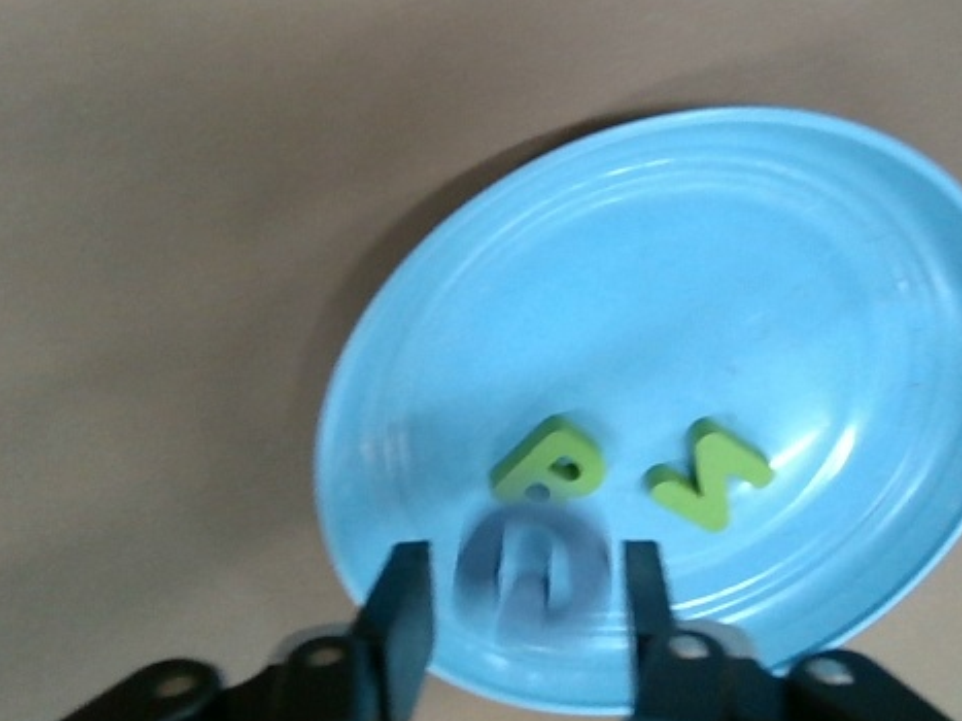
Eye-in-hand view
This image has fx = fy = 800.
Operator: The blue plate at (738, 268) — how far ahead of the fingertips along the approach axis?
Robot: 0.060 m
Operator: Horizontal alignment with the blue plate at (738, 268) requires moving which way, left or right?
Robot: Right
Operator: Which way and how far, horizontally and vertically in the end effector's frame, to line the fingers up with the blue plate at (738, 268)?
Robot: 0.055 m to the right and 0.060 m up
